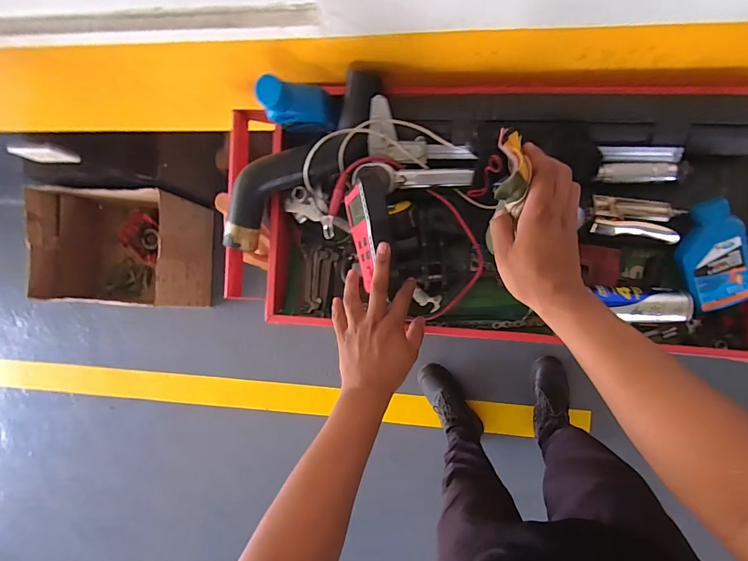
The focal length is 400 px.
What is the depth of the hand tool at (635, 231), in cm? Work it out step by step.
Opposite edges: (591, 224), (680, 236)
Actual span across the line of sight ≈ 11.5 cm
Apparent span = √((680 − 591)² + (236 − 224)²) = 90 px
Distance from the camera = focal length × actual span / apparent span = 400 × 11.5 / 90 = 51.1 cm
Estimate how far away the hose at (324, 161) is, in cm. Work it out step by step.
Opposite edges: (222, 240), (382, 90)
Actual span across the line of sight ≈ 30.7 cm
Apparent span = √((382 − 222)² + (240 − 90)²) = 219 px
Distance from the camera = focal length × actual span / apparent span = 400 × 30.7 / 219 = 56.1 cm
